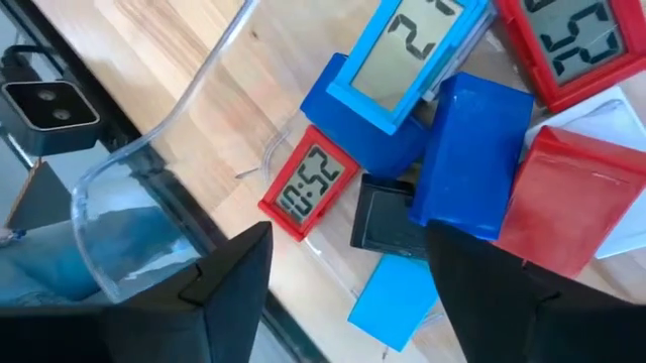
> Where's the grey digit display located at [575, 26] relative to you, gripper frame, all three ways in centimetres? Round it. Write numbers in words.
eight centimetres to the right, seven centimetres up, three centimetres forward
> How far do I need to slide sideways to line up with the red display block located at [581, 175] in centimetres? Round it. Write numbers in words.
eight centimetres to the right
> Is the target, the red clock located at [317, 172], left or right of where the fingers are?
left
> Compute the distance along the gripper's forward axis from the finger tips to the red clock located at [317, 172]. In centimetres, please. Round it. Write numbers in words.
seven centimetres
